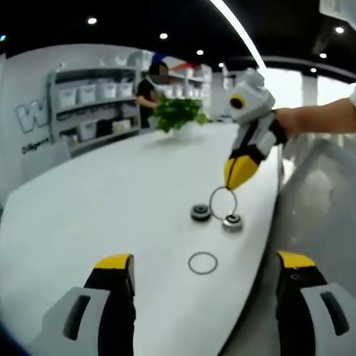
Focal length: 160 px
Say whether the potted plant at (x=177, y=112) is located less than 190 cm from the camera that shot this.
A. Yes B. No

A.

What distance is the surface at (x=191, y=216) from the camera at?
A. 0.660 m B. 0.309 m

B.

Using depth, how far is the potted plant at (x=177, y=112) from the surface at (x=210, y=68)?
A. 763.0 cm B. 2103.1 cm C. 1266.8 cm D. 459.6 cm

D.

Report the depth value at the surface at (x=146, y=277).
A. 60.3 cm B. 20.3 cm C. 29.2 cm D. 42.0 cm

B.

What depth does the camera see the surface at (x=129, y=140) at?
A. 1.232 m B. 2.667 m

A.

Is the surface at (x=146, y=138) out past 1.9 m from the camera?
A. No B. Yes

A.

